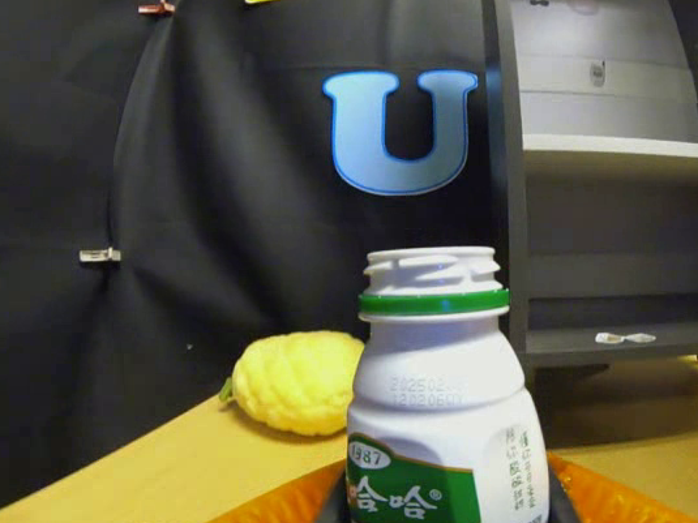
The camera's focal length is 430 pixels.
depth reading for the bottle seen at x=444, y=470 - 8.1 centimeters
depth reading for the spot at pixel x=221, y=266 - 88.2 centimeters
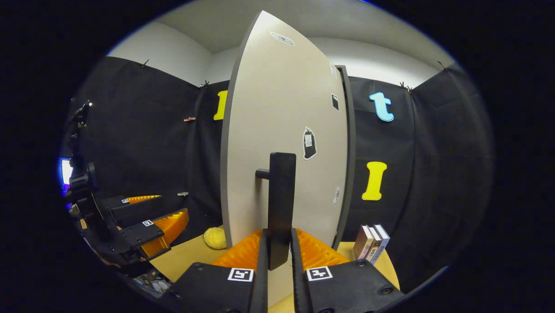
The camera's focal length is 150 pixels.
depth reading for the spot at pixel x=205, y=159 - 103.5 centimeters
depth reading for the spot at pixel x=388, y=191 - 73.4 centimeters
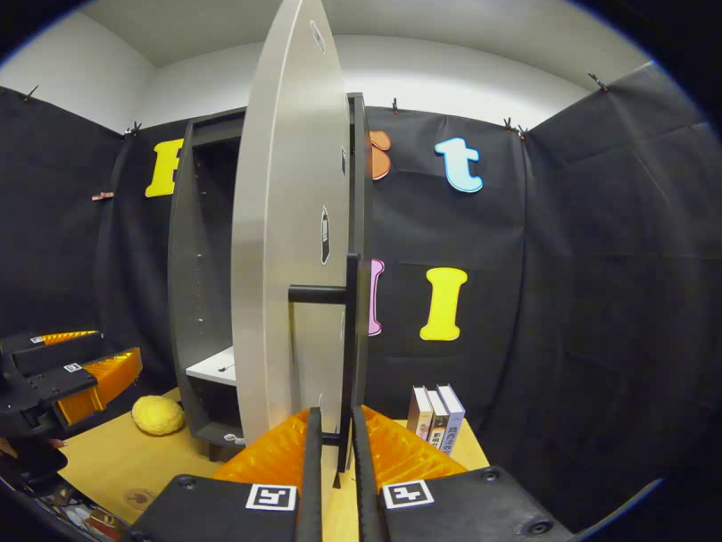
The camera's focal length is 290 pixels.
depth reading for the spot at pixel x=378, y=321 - 94.3 centimeters
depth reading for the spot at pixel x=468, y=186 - 95.0 centimeters
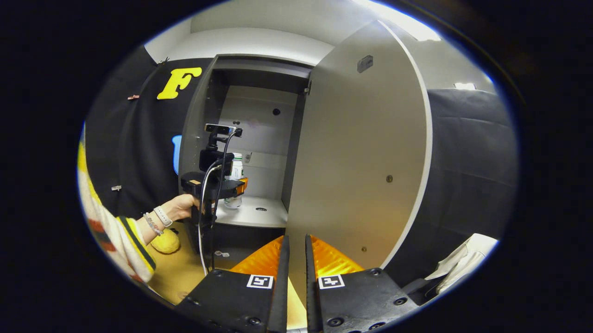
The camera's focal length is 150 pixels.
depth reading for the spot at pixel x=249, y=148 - 61.0 centimeters
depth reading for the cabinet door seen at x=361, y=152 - 17.5 centimeters
